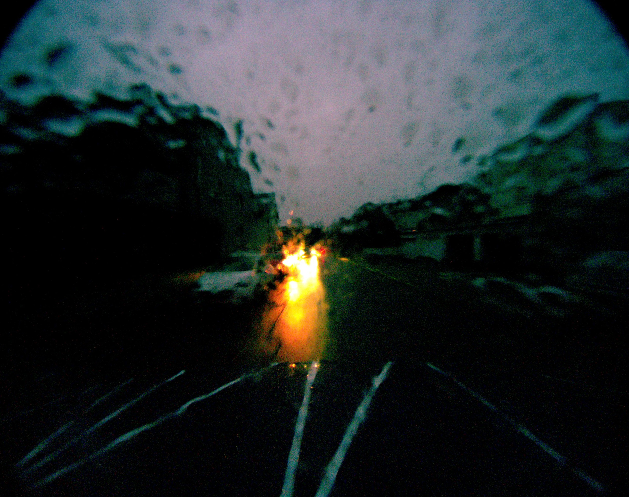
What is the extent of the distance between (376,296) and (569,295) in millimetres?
4485

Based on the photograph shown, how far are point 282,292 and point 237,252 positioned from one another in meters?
9.60

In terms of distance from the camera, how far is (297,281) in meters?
11.4

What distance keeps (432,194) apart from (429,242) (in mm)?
18970

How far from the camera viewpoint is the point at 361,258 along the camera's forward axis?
2434 cm

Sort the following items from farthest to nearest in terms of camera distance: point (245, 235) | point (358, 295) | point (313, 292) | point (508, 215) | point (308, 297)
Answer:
point (508, 215)
point (245, 235)
point (313, 292)
point (358, 295)
point (308, 297)

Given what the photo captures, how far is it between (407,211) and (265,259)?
29.2 m

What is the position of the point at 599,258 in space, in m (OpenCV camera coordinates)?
(5.48, 0.14, 4.28)

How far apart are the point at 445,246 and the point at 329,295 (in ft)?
43.6

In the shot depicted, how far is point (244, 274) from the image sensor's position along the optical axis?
20.3ft

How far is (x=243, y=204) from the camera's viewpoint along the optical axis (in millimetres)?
18310

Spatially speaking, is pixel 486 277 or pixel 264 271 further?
pixel 486 277

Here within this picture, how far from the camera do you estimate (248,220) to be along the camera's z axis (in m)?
19.6

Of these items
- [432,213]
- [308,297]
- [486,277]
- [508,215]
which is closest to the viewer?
[308,297]

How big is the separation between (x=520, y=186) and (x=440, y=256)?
34.1 feet

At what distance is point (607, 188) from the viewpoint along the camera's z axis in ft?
13.0

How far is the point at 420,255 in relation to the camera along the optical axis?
20038 mm

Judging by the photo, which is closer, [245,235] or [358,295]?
[358,295]

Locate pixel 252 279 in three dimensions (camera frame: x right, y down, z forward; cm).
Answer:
(-179, 80, 627)

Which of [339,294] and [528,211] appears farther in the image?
[528,211]

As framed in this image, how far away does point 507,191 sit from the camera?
20.7 meters

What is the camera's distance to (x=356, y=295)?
7.93 m

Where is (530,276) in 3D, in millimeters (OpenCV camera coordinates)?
(10821, 1282, 11112)
